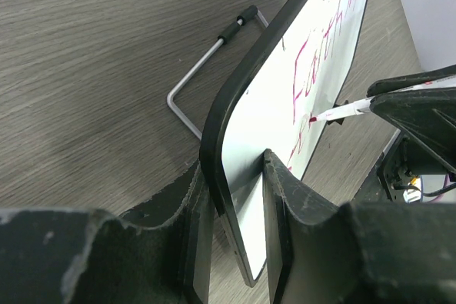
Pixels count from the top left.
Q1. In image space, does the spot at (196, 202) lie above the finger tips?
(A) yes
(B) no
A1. (B)

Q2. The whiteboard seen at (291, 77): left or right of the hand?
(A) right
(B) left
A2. (A)

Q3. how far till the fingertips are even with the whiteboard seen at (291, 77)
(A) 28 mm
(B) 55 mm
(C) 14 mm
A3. (A)

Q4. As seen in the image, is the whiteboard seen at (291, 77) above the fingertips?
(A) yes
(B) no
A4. (A)

